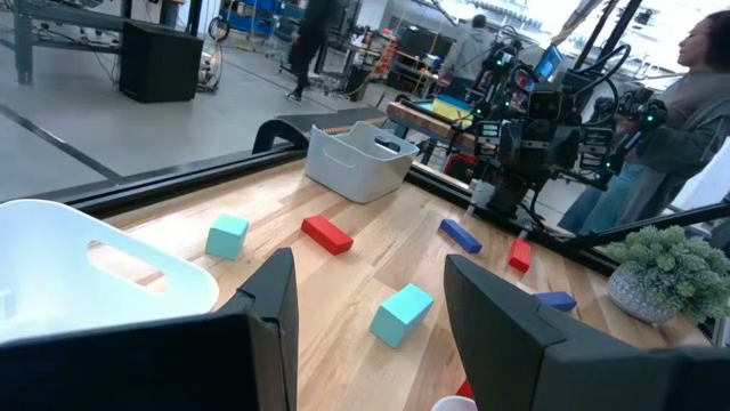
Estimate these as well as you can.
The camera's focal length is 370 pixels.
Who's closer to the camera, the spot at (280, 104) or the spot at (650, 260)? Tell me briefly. Going with the spot at (650, 260).
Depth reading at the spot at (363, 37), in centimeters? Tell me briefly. The spot at (363, 37) sits about 418 cm away.
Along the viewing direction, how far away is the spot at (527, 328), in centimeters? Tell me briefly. Estimated at 6 cm.
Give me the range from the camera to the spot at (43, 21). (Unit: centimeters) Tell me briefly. Close to 255 cm.
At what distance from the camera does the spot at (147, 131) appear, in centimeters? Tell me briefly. 258 cm.
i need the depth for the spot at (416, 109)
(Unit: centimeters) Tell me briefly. I'd say 183 cm.
